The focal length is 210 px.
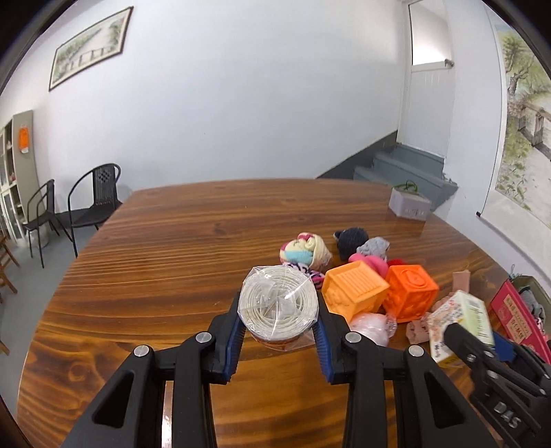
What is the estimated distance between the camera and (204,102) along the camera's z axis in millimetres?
1411

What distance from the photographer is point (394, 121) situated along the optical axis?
1686mm

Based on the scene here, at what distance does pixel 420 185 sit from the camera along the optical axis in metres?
1.308

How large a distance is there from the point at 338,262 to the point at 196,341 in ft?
0.943

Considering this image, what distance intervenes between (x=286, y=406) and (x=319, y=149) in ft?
6.415

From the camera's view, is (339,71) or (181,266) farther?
(339,71)

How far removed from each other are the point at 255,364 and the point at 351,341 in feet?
0.475

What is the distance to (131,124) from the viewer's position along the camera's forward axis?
1.347 meters

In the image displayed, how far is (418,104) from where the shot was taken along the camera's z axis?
138.1cm

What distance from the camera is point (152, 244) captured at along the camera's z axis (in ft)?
1.118

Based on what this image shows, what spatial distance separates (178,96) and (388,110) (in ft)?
6.476

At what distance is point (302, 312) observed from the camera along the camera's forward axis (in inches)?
3.52

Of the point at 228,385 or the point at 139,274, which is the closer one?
the point at 228,385

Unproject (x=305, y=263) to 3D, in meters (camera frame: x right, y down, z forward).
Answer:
(0.034, 0.027, 0.269)

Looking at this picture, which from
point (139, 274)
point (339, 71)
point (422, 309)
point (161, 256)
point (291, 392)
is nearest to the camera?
point (291, 392)

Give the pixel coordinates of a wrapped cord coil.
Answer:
(277, 306)

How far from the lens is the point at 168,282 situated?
0.871 feet

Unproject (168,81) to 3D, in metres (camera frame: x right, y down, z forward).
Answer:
(-0.947, -1.376, 1.230)
